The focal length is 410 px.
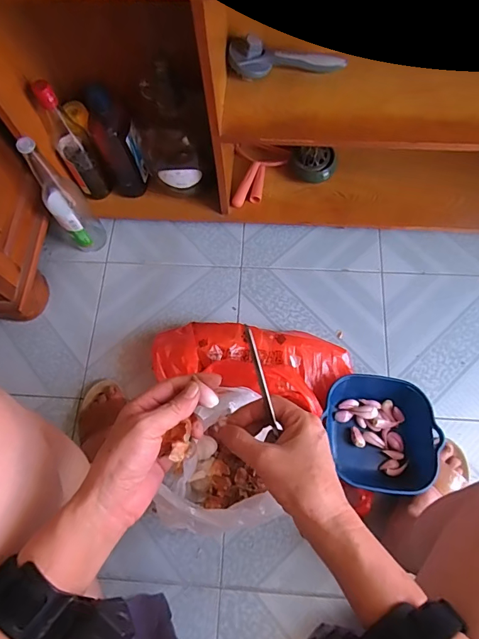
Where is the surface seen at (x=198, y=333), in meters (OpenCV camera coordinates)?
(-0.076, 0.025, 0.770)

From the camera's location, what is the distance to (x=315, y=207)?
88.2 centimetres

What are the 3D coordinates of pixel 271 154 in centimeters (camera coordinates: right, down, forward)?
(7.3, -37.3, 93.0)

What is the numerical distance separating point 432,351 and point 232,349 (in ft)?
1.30

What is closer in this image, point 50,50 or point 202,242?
point 50,50

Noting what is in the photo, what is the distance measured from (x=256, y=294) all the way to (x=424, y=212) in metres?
0.41

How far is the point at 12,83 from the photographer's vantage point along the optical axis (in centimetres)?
65.5

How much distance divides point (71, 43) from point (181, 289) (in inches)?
18.82

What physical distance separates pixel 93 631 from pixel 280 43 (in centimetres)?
79.8

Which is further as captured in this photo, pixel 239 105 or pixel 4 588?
pixel 239 105

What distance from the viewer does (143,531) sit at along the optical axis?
70.8cm

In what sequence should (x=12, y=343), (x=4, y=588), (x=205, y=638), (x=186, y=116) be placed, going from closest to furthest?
(x=4, y=588)
(x=205, y=638)
(x=186, y=116)
(x=12, y=343)

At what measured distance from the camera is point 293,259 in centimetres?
89.8

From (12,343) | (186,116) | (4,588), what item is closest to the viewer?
(4,588)

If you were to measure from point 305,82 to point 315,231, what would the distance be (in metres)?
0.30

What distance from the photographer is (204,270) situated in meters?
0.89

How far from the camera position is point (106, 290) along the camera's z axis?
885 millimetres

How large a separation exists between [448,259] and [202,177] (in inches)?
21.42

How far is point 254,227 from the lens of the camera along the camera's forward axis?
924mm

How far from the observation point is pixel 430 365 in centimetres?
80.3

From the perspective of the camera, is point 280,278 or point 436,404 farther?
point 280,278

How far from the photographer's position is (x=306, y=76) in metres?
0.69

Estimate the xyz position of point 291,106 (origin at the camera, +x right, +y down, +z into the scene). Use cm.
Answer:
(8.8, -35.7, 69.1)
